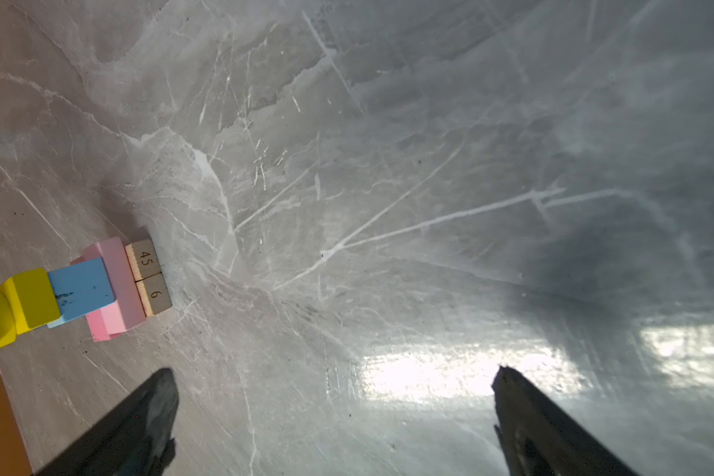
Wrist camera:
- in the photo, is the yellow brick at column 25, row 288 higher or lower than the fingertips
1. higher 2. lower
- 1
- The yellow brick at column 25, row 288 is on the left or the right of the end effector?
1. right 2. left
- 2
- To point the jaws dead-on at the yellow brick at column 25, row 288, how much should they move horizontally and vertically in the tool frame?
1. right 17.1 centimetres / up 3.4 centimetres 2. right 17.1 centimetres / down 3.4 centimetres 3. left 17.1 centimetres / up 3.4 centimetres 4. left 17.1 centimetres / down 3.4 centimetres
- 4
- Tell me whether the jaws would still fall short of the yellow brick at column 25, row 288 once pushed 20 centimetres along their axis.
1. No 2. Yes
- 1
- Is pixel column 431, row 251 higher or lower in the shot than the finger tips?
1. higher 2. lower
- 1
